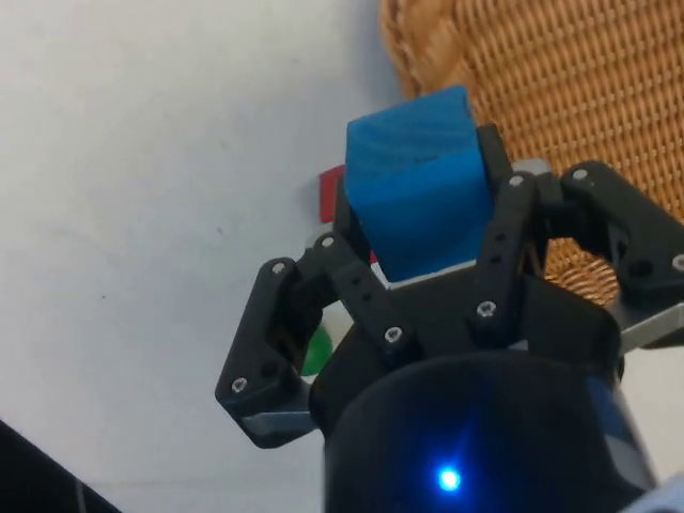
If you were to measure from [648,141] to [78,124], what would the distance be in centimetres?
35.1

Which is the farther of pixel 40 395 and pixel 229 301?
pixel 40 395

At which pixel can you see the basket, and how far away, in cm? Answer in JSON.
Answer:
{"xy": [556, 96], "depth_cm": 38.4}

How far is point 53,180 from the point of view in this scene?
1.400ft

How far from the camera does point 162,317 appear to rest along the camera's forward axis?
514 millimetres

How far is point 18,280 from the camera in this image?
19.04 inches

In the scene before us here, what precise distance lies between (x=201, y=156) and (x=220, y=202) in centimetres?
3.7

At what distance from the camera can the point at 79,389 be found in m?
0.570

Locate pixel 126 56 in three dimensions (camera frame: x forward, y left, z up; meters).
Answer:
(0.374, 0.124, 0.121)

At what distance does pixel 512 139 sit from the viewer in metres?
0.403

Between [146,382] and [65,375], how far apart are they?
6.7 centimetres

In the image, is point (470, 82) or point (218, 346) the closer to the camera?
point (470, 82)

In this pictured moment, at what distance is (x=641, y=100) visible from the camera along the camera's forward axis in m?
0.389

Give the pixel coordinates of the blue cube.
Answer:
(418,182)

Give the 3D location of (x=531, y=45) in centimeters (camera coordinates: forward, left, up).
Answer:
(36.3, -10.4, 12.4)

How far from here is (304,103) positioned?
0.396 m

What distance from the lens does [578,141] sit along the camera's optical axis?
1.325 feet

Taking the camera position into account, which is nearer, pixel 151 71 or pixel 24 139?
pixel 151 71

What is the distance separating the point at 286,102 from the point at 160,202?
11.5 centimetres
